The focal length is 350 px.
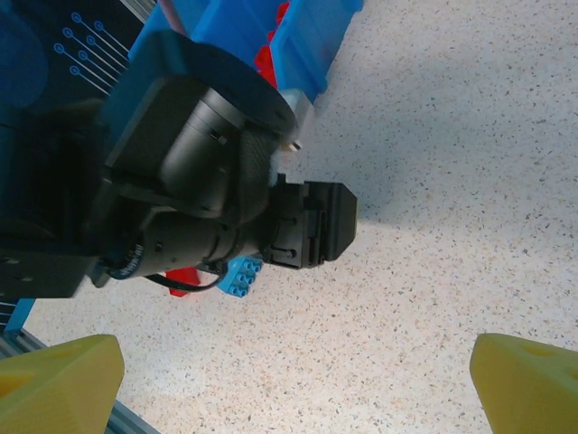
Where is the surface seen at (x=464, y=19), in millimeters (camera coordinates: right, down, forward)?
(205, -236, 411)

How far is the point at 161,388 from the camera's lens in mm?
429

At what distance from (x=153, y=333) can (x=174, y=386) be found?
0.080 metres

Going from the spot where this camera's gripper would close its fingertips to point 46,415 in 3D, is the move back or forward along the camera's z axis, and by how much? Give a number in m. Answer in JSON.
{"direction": "back", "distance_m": 0.026}

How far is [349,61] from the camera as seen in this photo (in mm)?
473

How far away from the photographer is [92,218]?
14.6cm

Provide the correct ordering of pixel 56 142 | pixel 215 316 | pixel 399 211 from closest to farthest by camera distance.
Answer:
pixel 56 142 < pixel 399 211 < pixel 215 316

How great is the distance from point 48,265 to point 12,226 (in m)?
0.020

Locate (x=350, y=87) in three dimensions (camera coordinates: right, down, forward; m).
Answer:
(0.078, -0.173, 0.456)

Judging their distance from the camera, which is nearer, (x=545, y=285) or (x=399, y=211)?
(x=545, y=285)

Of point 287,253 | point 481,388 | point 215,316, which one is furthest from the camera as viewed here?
point 215,316

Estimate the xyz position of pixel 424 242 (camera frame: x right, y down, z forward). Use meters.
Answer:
(0.130, 0.021, 0.341)

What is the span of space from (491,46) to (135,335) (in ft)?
1.849

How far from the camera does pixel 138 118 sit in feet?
0.419

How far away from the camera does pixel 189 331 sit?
43.9cm

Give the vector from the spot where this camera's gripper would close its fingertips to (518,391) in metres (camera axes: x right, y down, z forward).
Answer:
(0.048, 0.002, -0.017)

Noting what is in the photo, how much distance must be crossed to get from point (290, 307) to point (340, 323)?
5.9cm

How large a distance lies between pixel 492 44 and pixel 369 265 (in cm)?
27.6

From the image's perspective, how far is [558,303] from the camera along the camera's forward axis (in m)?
0.275

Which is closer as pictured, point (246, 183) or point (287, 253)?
point (246, 183)

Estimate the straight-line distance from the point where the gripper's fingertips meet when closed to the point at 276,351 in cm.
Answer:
30.0

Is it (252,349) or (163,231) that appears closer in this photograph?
(163,231)

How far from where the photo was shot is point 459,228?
1.084 ft

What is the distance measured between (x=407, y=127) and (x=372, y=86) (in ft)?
0.273

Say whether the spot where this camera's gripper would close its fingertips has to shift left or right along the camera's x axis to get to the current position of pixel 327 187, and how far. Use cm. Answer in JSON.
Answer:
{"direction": "right", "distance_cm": 2.5}

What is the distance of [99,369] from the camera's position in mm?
84

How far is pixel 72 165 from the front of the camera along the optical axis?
170 millimetres
